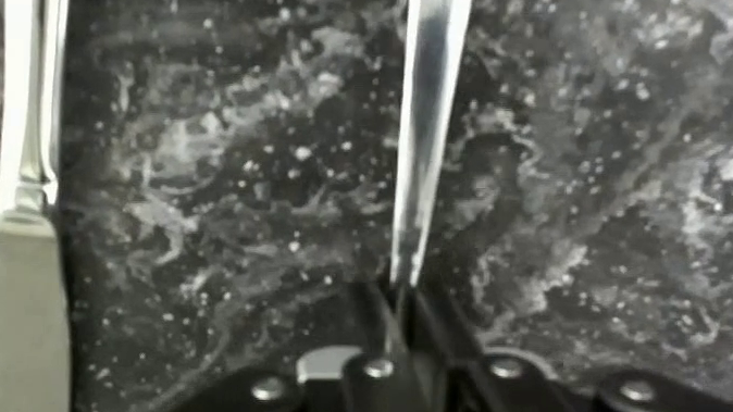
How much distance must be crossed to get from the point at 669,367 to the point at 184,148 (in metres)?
0.118

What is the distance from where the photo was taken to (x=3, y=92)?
0.155 m

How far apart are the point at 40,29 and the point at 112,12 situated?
0.015m

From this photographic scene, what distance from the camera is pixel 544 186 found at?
175mm

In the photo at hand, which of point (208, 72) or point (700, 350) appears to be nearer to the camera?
point (208, 72)

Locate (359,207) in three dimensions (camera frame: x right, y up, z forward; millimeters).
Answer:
(-2, 0, 170)

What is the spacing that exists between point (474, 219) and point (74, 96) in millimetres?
87

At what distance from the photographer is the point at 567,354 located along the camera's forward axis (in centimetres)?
18.3

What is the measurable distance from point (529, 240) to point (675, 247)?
0.103ft

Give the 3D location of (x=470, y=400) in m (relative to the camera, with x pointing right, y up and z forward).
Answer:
(0.016, -0.032, 0.131)

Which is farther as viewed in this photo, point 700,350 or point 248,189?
point 700,350

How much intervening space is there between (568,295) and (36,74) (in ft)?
0.395

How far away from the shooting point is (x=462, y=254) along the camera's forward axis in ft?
0.575

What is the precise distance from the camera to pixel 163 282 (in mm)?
168

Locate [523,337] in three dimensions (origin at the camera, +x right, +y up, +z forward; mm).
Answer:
(34, -29, 181)

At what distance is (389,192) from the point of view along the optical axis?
17.0 cm

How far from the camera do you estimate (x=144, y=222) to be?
165 mm

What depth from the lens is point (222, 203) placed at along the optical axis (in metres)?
0.166

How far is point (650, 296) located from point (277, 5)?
3.99 inches

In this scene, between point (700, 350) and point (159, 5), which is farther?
point (700, 350)

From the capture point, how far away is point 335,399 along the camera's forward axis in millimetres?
127
